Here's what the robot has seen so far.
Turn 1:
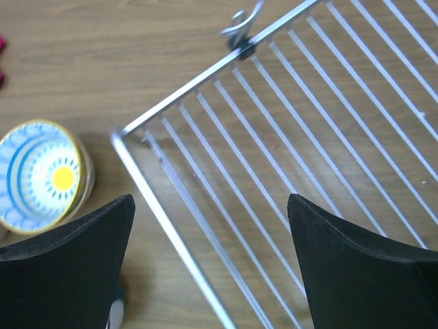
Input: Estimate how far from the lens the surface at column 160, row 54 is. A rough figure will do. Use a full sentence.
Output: By my estimate, the surface at column 160, row 54 is 14 inches from the camera.
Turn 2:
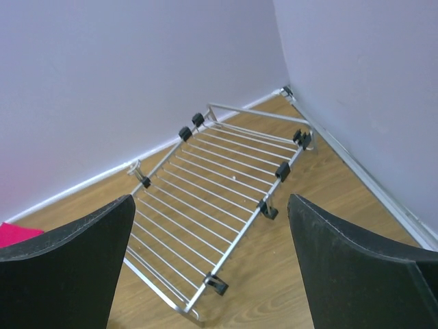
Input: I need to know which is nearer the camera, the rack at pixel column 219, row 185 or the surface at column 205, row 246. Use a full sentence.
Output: The nearer to the camera, of the rack at pixel column 219, row 185 and the surface at column 205, row 246, is the surface at column 205, row 246.
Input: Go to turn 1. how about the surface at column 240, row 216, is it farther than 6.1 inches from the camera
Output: yes
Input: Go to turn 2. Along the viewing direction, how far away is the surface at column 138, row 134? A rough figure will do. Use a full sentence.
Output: In camera coordinates, the surface at column 138, row 134 has a depth of 31 inches.
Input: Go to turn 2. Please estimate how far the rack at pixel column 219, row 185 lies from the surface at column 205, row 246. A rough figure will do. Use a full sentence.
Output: The straight-line distance between the rack at pixel column 219, row 185 and the surface at column 205, row 246 is 6 inches.
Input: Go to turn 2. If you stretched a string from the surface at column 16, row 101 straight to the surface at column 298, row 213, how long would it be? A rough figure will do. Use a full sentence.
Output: Taking depth into account, the surface at column 16, row 101 and the surface at column 298, row 213 are 30 inches apart.
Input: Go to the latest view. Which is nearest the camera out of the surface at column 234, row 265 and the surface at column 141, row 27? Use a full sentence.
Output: Comparing how far the surface at column 234, row 265 and the surface at column 141, row 27 are from the camera, the nearer is the surface at column 234, row 265.
